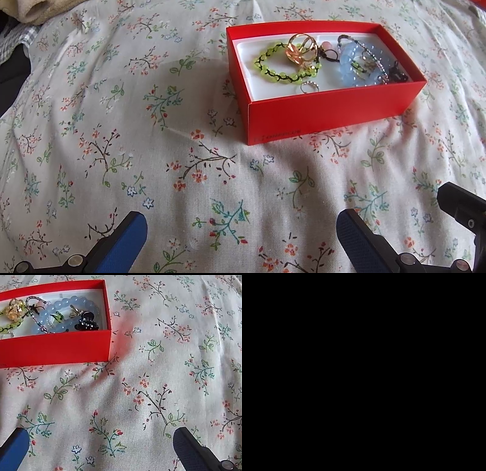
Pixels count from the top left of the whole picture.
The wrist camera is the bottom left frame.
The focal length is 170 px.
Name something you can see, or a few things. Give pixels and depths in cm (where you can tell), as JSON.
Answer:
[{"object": "black clip", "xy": [86, 323], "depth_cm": 17.5}, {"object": "blue bracelets", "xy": [62, 316]}, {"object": "box", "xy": [40, 351], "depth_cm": 17.6}]

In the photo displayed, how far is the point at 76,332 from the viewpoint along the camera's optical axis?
0.522 ft

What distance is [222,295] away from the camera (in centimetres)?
29.2

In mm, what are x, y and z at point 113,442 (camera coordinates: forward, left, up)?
(166, 6, -70)

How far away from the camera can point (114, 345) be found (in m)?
0.226

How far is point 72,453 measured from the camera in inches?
6.30

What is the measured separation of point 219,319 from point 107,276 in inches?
8.50

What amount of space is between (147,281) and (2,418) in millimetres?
314

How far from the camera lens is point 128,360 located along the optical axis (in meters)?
0.208

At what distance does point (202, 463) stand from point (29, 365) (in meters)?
0.209

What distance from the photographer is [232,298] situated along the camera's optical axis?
0.293m

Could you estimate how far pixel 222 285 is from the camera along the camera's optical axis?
0.305 meters

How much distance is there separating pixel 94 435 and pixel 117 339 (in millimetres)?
127

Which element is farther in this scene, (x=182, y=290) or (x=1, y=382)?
(x=182, y=290)

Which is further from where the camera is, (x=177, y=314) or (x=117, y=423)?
(x=177, y=314)

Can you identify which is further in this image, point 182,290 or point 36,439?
point 182,290

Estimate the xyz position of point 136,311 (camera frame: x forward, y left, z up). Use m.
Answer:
(0.251, -0.024, 0.094)

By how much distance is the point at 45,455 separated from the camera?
154mm
